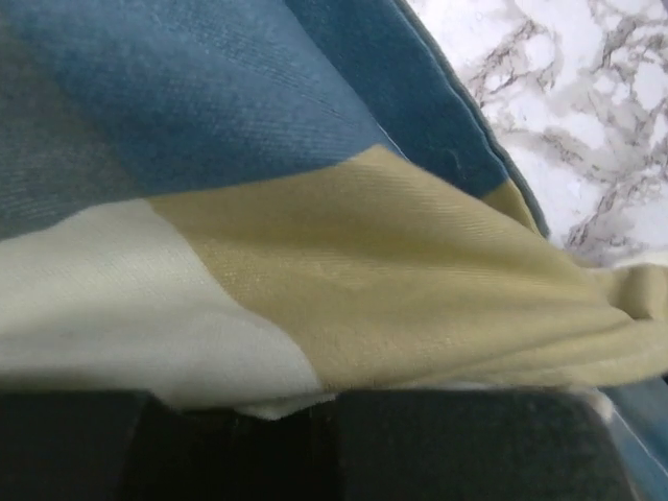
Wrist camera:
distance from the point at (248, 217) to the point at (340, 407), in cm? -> It's about 5.3 centimeters.
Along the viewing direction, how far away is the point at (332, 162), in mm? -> Close to 83 millimeters.
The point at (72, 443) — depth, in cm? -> Roughly 3.0 centimeters.
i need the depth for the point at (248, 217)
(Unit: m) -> Close to 0.084 meters.
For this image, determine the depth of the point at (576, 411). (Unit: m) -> The point at (576, 411) sits about 0.034 meters away.
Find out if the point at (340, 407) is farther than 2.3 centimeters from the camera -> yes
